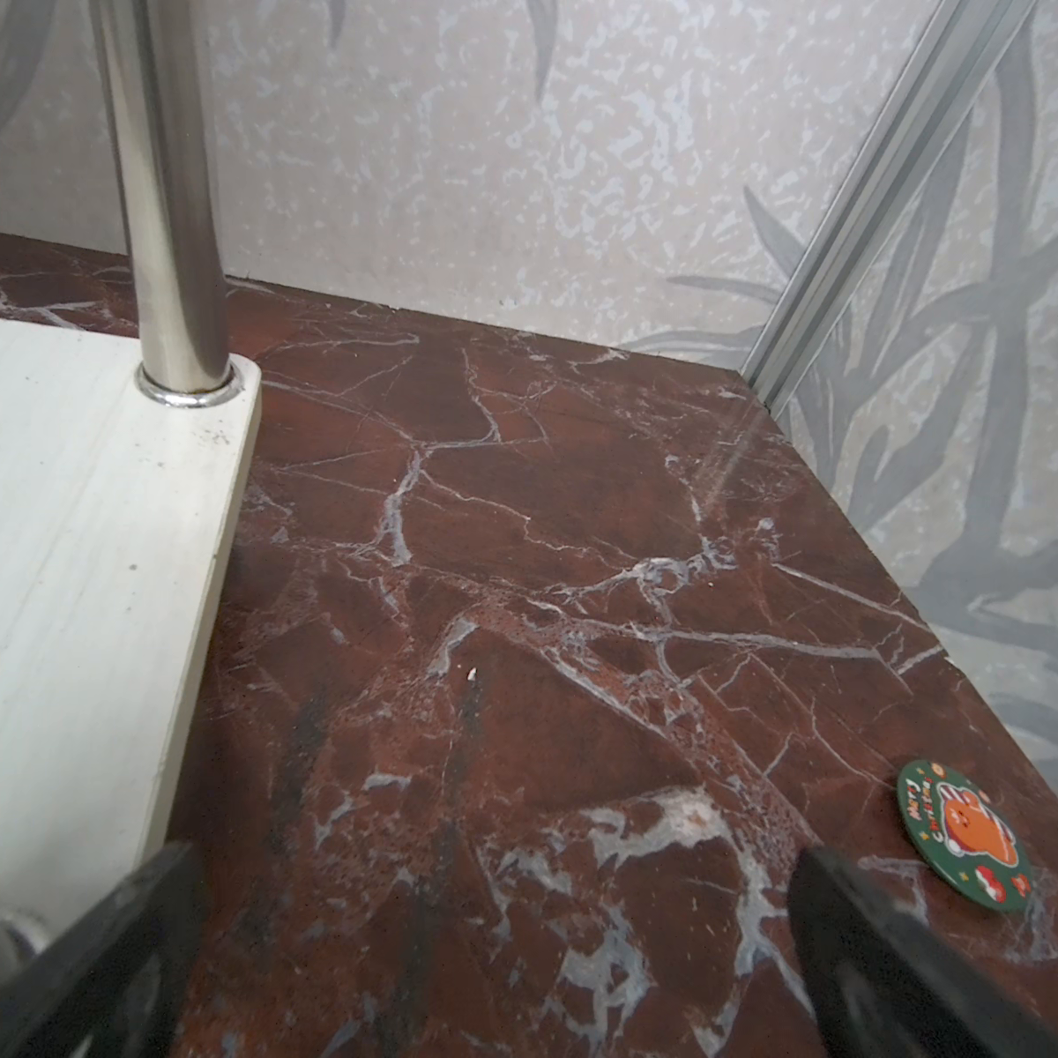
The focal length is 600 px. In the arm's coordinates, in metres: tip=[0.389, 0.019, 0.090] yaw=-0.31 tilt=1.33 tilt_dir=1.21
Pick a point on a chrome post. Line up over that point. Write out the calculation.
Chrome post: at (149, 41)
Spot straight below the gripper: (412, 1019)
Offset right in the image ≈ -0.098 m
Offset up in the image ≈ 0.149 m
Image right, in the arm's axes = (cos(yaw), sin(yaw)) = (cos(-0.31), sin(-0.31)) = (0.952, -0.305)
Image up, in the arm's axes = (-sin(yaw), cos(yaw)) = (0.305, 0.952)
Move = offset right × image right + offset up × image up = -0.098 × (0.952, -0.305) + 0.149 × (0.305, 0.952) = (-0.048, 0.172) m
New position = tip + move = (0.389, 0.019) + (-0.048, 0.172) = (0.341, 0.191) m
Distance to move = √((-0.048)² + 0.172²) = 0.179 m
Lined up before moving (within 0.02 m)? 0.179 ≥ 0.02, so no
